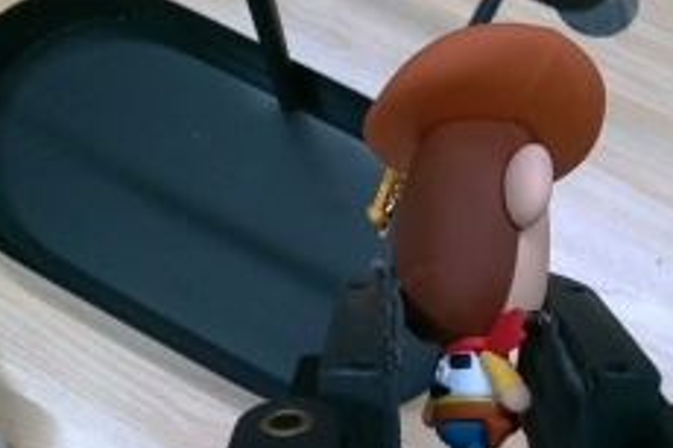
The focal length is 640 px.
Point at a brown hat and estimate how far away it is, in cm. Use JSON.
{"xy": [501, 71], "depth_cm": 9.3}
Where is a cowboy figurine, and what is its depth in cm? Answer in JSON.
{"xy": [484, 118], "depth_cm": 9.9}
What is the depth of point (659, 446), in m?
0.074
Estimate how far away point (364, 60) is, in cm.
35.3
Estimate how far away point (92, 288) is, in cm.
32.7
